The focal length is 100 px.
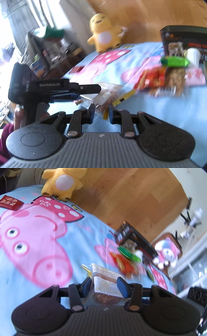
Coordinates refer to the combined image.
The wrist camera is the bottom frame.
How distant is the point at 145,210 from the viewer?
1.605ft

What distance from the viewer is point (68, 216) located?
27.0 centimetres

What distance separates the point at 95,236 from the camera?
29.9cm

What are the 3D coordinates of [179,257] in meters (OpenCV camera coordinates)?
(0.675, 0.006, 0.702)

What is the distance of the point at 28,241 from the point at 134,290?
178 millimetres

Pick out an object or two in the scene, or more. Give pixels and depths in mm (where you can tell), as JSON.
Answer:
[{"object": "red snack bag", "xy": [121, 262], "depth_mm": 282}, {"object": "red envelope", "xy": [10, 202]}, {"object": "blue cartoon blanket", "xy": [38, 245], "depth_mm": 140}, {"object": "wood floor", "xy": [135, 197], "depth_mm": 443}, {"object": "yellow plush toy", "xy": [62, 182], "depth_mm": 251}]

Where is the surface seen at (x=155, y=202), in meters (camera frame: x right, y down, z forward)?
(0.294, -0.321, 0.445)

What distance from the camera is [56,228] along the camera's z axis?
0.198 m

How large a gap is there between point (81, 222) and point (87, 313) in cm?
30.0

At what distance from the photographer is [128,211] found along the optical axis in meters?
0.500

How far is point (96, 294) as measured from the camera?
116 millimetres

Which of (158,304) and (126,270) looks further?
(126,270)

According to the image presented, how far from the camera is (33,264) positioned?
0.116 meters

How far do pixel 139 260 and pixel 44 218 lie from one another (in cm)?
33.0

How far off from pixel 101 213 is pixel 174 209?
0.485m

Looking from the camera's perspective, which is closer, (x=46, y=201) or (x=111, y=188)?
(x=46, y=201)

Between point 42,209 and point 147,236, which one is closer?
point 42,209

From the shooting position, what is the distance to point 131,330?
0.040m
